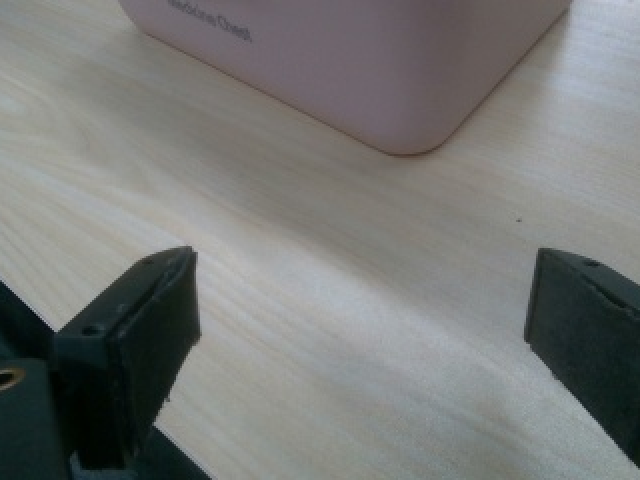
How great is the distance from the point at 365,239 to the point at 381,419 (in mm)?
61

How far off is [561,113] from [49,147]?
0.234 m

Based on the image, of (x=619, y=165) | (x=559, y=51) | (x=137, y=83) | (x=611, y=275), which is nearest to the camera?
(x=611, y=275)

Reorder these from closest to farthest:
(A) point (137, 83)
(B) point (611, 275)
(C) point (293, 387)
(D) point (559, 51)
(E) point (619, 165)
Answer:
(B) point (611, 275), (C) point (293, 387), (E) point (619, 165), (D) point (559, 51), (A) point (137, 83)

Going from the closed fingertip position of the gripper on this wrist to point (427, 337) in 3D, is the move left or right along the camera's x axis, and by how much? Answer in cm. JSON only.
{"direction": "right", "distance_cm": 2.4}

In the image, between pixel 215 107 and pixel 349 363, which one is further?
pixel 215 107

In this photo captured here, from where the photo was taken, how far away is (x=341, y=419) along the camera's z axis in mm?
127

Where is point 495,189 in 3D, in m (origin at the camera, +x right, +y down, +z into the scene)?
(0.065, -0.019, 0.161)

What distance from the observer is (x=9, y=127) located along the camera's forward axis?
22.6 centimetres

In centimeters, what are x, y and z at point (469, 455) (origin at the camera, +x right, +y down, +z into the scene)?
(4.0, 5.8, 11.7)

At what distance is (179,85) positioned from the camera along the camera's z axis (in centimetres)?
22.4

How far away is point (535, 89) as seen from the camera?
184 mm

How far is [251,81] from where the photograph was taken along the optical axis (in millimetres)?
207

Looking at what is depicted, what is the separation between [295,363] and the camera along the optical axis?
5.41 inches

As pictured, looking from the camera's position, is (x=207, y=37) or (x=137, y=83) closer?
(x=207, y=37)

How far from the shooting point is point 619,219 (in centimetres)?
14.7

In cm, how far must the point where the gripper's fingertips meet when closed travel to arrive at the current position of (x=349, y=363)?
3.9

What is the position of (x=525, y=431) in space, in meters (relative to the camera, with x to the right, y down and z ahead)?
(0.056, 0.052, 0.118)

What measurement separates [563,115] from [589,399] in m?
0.135

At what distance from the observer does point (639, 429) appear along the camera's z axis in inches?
2.64

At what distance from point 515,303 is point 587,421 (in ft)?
0.122

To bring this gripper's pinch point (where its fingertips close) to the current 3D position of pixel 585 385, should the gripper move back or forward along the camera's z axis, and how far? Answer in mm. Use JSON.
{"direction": "back", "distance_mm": 33}

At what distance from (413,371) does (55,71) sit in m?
0.255

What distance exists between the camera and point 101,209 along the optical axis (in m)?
0.186

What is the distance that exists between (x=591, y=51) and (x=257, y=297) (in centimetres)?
18.1

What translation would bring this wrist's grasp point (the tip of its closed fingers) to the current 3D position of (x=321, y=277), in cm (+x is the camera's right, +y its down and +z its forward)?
(-0.9, 0.6, 4.0)
